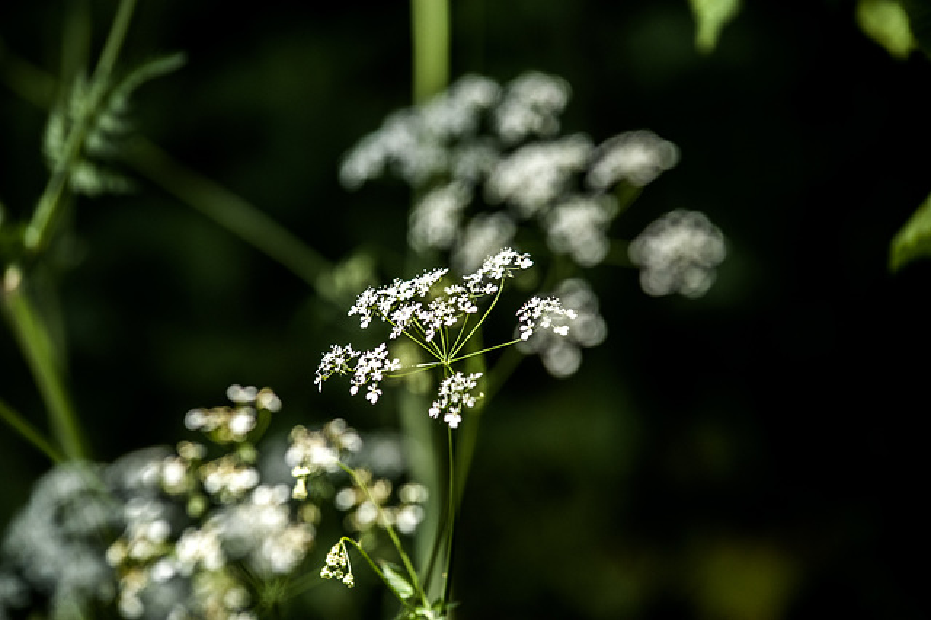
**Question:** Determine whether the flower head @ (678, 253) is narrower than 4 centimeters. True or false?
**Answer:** True.

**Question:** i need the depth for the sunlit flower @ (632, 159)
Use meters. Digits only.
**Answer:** 0.26

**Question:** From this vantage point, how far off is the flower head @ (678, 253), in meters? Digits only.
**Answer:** 0.26

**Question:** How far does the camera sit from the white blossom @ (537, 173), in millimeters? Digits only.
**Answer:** 264

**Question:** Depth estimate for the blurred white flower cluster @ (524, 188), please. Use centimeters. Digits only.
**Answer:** 27

